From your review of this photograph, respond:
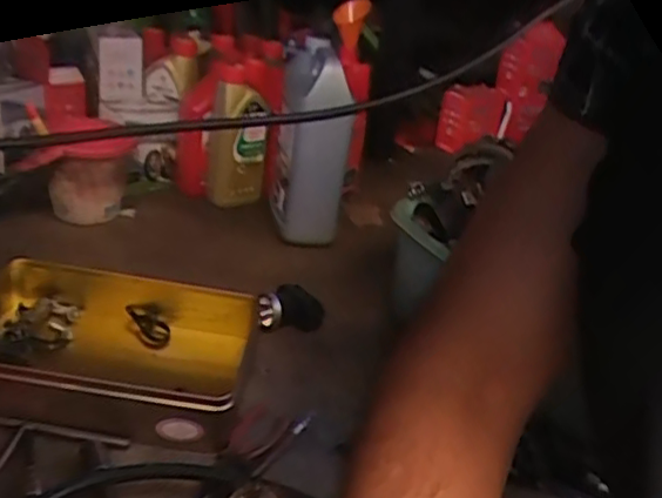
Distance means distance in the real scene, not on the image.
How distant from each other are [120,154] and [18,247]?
23.1 centimetres

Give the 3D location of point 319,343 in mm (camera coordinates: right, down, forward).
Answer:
(-15, 125, 926)

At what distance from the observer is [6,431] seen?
705 millimetres

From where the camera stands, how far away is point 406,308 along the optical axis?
96.5 centimetres

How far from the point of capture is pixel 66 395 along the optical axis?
0.683 meters

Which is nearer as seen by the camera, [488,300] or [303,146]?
[488,300]

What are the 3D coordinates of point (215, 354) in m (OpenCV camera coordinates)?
(-0.152, 0.138, 0.919)

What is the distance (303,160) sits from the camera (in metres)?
1.144

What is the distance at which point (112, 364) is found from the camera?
0.874 metres

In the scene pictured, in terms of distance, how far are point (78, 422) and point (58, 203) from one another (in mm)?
653

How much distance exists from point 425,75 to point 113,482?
1766 mm

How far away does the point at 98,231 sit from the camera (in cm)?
117.3

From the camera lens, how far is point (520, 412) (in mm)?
349

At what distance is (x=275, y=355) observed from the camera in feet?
2.891

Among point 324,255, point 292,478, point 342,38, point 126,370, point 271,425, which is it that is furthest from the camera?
point 342,38

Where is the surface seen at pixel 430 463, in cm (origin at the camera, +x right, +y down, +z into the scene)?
(4.5, 9.8, 31.9)

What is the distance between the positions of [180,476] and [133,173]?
2.662ft

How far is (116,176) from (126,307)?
0.419 m

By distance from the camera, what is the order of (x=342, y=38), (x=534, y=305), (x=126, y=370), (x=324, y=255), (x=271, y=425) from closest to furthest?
(x=534, y=305) < (x=271, y=425) < (x=126, y=370) < (x=324, y=255) < (x=342, y=38)

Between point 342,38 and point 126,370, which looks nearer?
point 126,370

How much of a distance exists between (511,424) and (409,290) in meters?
0.619

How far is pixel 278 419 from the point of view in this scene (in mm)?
756

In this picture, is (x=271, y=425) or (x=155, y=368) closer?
(x=271, y=425)
